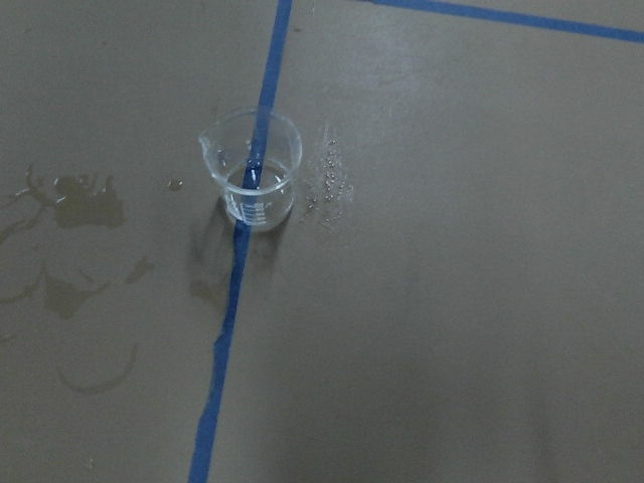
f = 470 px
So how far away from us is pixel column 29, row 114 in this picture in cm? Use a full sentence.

Pixel column 29, row 114 has a depth from the camera of 29.5cm.

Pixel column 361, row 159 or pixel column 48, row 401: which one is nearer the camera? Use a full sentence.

Between pixel column 48, row 401 and pixel column 361, row 159, the nearer to the camera turns out to be pixel column 48, row 401.

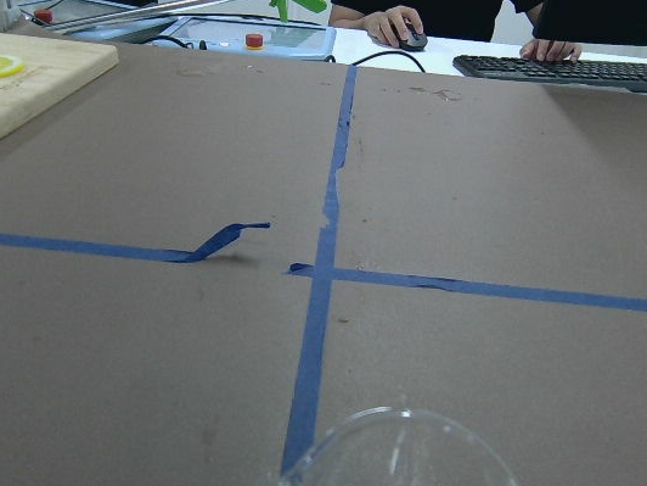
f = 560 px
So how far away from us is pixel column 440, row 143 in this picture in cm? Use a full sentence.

Pixel column 440, row 143 has a depth from the camera of 46.0cm.

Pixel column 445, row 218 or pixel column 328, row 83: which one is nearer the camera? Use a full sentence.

Between pixel column 328, row 83 and pixel column 445, row 218, the nearer to the camera turns out to be pixel column 445, row 218.

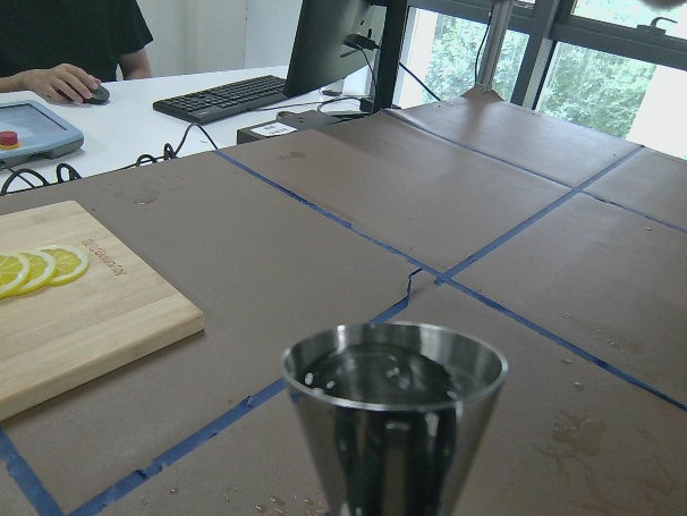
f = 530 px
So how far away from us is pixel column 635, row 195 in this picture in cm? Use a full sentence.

Pixel column 635, row 195 has a depth from the camera of 84.3cm.

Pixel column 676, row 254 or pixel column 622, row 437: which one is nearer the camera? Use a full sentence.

Between pixel column 622, row 437 and pixel column 676, row 254, the nearer to the camera turns out to be pixel column 622, row 437.

